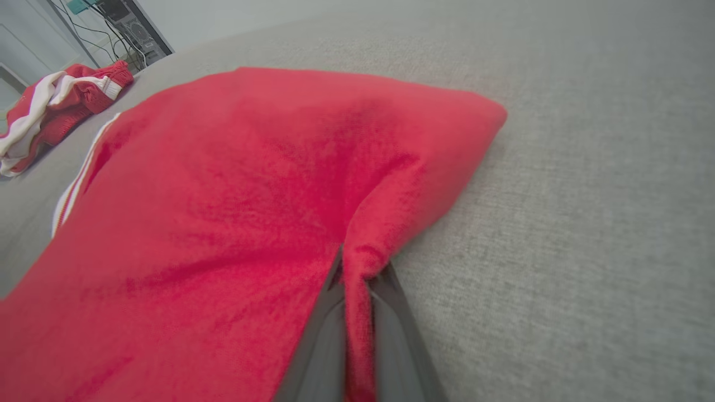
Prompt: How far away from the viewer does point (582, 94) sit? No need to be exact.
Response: 10 cm

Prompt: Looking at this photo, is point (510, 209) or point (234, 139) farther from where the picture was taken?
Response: point (234, 139)

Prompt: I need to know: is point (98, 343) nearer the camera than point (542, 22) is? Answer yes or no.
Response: yes

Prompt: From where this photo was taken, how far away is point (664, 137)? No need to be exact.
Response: 8 cm

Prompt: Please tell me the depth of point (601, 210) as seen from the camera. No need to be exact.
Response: 7 cm

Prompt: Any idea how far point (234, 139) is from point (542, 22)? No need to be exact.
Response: 16 cm

